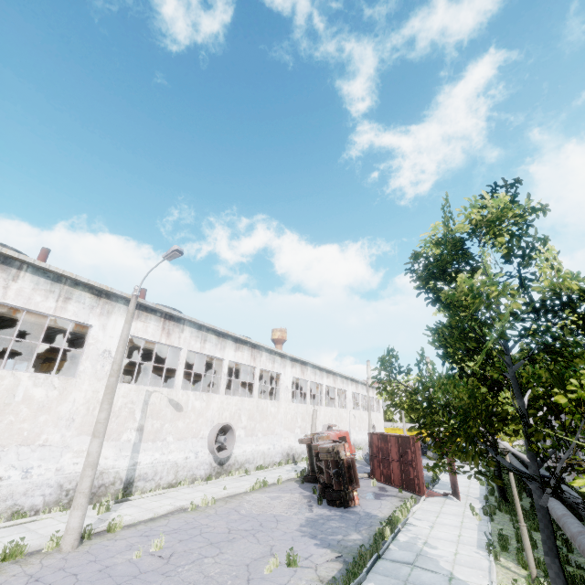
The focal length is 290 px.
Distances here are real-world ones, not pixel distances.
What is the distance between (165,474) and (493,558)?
15.8m

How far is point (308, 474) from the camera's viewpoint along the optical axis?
2067 cm

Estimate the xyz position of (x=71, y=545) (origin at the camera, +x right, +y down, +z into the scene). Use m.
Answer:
(-6.82, 7.81, 9.04)

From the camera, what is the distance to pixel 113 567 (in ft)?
26.7

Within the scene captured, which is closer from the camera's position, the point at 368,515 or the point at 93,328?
the point at 368,515

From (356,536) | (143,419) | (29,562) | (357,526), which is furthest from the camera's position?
(143,419)

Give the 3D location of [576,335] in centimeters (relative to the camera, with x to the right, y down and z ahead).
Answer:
(536, 82, 552)

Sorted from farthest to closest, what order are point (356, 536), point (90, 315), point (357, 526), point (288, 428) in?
point (288, 428)
point (90, 315)
point (357, 526)
point (356, 536)

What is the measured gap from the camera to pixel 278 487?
18078 mm

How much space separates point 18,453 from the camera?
38.5ft

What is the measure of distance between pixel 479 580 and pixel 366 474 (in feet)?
49.2

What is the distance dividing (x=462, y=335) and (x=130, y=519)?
1372 cm

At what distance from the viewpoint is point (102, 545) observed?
9469mm

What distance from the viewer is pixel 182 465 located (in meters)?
17.9

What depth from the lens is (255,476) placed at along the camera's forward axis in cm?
2120

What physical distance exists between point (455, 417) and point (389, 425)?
7954 centimetres

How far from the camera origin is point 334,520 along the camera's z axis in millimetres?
12508

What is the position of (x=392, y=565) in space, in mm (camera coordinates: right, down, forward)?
(3002, 8184, 8773)

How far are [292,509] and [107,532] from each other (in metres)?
7.60

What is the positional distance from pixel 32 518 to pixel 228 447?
11.3m

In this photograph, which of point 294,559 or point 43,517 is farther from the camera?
point 43,517

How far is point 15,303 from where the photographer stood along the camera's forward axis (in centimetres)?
1246
